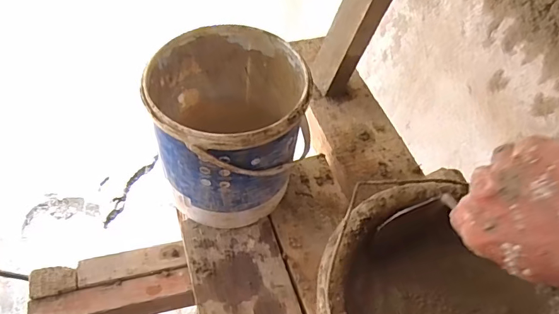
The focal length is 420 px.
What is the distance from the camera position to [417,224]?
421 mm

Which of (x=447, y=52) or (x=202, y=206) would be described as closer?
(x=202, y=206)

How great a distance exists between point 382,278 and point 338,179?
235 mm

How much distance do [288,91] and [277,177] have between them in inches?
4.31

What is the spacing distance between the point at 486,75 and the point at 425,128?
25.9 cm

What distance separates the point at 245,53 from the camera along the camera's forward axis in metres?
0.533

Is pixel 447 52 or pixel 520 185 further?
pixel 447 52

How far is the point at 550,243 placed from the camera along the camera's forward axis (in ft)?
0.804

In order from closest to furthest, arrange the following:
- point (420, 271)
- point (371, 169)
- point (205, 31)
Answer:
point (420, 271) → point (205, 31) → point (371, 169)

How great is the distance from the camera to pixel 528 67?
0.771m

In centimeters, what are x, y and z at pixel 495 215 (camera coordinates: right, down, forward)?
(13.6, 3.7, 27.4)

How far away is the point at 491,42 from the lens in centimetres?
83.1

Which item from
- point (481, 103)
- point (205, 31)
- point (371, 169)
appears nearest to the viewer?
point (205, 31)

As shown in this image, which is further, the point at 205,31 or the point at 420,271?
the point at 205,31

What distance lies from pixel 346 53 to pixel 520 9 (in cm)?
35.2

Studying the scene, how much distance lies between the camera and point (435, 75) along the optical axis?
1019 millimetres

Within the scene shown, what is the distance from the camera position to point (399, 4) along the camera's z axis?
1.081 meters

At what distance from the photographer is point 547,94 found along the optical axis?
2.454 ft

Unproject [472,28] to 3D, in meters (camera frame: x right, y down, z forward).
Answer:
(0.386, -0.259, 0.866)

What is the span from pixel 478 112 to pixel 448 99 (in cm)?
9.8

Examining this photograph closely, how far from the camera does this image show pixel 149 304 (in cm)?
54.9

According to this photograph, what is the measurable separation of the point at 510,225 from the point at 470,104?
733 millimetres

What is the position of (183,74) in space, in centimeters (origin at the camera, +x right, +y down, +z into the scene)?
(-12.3, -10.6, 52.4)
